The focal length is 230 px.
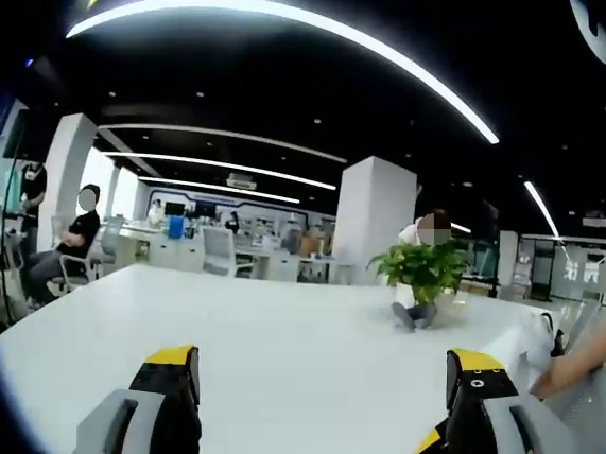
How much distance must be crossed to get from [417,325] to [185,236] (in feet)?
11.636

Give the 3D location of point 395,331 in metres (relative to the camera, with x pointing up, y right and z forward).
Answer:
(-0.323, 0.281, 0.599)

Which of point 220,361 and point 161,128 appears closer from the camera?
point 220,361

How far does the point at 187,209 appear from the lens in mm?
4629

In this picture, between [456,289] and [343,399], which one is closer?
[343,399]

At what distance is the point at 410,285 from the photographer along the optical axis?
2.387ft

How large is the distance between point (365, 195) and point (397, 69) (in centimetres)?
200.4

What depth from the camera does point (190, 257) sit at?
7.632 ft

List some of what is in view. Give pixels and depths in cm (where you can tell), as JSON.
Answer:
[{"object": "bare white tabletop", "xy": [293, 337], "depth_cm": 51.5}, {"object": "bare forearm", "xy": [595, 348]}, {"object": "small green leafy potted plant", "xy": [422, 279], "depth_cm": 69.3}]

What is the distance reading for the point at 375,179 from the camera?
3.228m

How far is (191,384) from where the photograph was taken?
72 mm

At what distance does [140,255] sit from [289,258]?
1998 mm

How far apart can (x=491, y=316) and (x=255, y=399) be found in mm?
1076

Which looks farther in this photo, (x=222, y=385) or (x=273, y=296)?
(x=273, y=296)

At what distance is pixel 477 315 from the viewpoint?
74.9cm

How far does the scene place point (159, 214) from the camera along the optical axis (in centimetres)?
446.1

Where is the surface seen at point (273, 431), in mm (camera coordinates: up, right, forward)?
(-256, -47, 196)

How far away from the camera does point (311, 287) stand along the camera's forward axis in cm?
116.3
